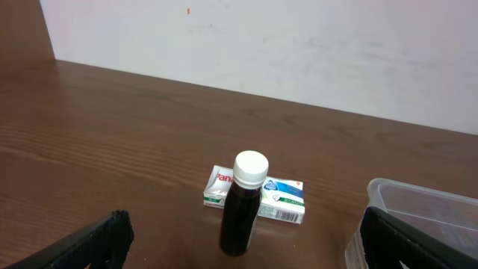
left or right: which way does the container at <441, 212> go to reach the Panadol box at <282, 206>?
left
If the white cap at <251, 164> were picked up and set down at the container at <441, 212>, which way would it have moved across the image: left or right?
right
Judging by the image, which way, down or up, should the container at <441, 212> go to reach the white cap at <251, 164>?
up
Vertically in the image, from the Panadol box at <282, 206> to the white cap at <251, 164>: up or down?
up
